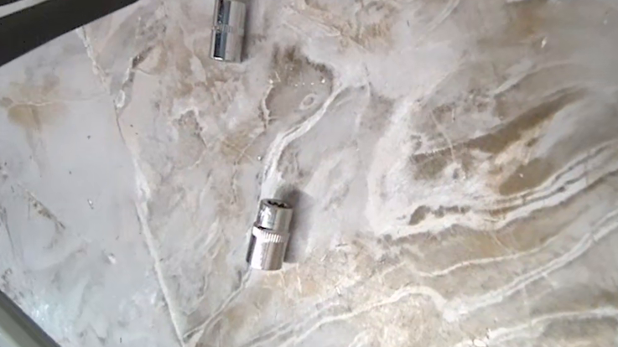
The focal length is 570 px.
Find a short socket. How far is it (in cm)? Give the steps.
Position in the image: (272, 230)
Opposite edges: (263, 269), (277, 200)
Size in the image = sqrt((277 - 263)**2 + (269 - 200)**2) = 70 px
Actual size ~ 2.8 cm
Depth = focal length * actual size / size in the image = 570 * 2.8 / 70 = 22.8 cm
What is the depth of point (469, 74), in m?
0.209
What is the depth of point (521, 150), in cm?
20.1
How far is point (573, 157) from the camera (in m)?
0.193
